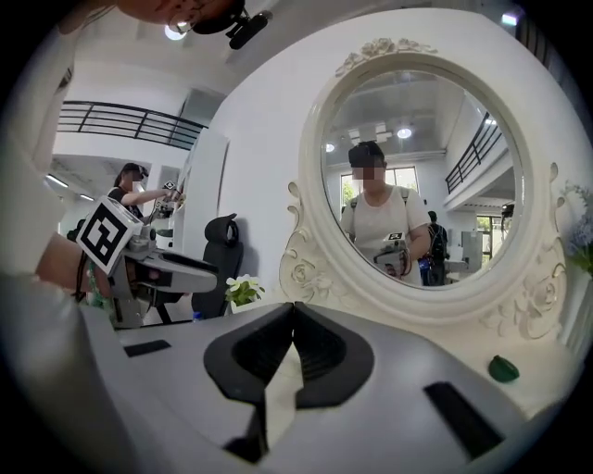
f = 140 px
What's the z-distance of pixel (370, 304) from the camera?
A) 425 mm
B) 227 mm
B
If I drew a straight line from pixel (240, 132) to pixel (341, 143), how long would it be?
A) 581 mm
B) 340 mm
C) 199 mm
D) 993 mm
D
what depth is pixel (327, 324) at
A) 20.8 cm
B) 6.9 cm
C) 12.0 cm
B
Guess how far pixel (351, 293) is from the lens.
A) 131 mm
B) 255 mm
B
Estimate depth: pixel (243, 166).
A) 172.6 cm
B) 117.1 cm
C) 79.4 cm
C
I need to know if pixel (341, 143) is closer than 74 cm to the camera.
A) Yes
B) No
A
